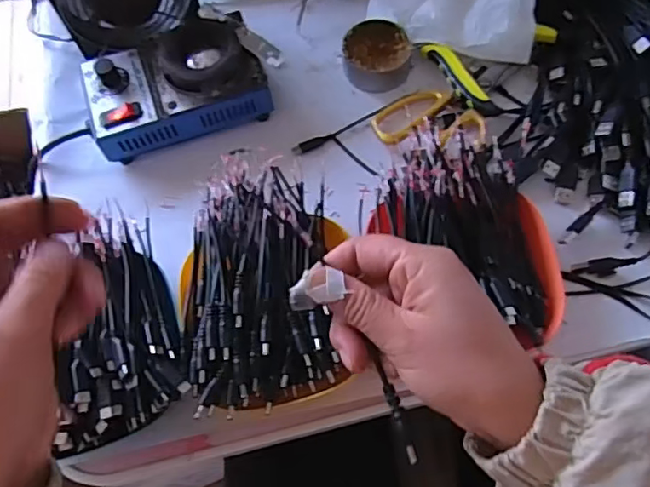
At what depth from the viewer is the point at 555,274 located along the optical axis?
40.9 cm

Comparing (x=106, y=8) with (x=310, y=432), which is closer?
(x=310, y=432)

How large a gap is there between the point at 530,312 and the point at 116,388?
287mm

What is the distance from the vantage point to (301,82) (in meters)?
0.541

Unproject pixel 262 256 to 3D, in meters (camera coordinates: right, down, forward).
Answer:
(-0.043, 0.009, 0.411)

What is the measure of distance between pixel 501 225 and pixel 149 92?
31.0 cm

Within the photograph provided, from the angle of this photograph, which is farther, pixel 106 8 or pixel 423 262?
pixel 106 8

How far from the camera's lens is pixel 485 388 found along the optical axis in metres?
0.263

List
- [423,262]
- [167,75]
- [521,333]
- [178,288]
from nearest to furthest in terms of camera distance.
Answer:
[423,262] → [521,333] → [178,288] → [167,75]

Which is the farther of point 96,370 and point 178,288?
point 178,288

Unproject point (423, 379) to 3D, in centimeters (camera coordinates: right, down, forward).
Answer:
(4.6, 6.4, 27.0)

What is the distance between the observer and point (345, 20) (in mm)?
568

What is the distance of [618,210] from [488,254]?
0.415 ft

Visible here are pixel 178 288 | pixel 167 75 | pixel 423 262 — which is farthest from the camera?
pixel 167 75

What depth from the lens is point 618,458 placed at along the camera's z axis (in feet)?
0.779

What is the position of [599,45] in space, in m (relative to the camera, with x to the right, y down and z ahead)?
(0.239, -0.172, 0.491)

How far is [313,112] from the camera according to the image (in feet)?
1.737

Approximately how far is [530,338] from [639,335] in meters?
0.093

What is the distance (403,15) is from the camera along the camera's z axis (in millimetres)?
537

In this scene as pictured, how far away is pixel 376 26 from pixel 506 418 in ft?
1.299

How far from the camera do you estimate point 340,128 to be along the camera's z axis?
52.0 centimetres

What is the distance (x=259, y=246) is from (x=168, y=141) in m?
0.155

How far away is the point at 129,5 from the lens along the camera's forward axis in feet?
1.745
